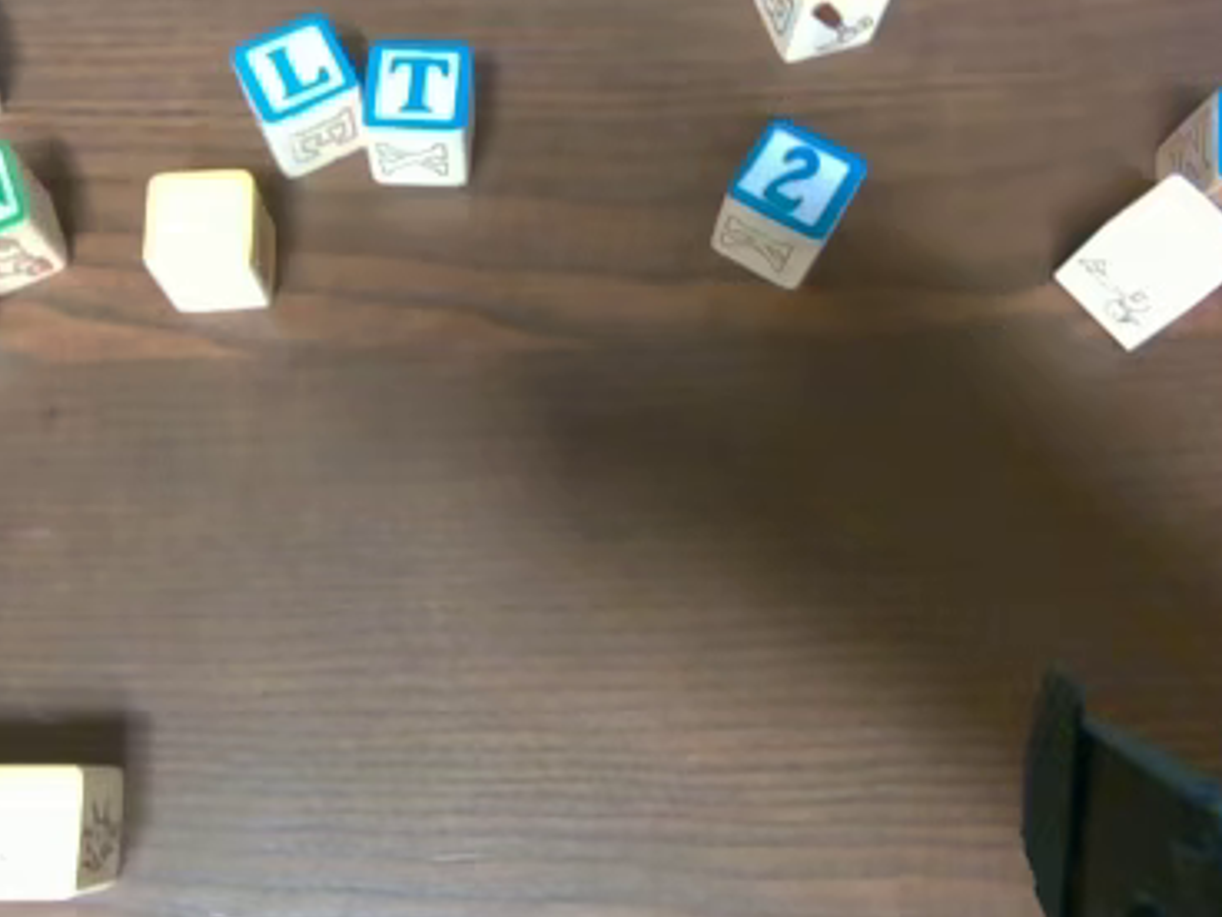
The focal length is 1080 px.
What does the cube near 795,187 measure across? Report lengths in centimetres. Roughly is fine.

3 centimetres

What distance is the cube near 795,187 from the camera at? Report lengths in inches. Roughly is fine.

12 inches

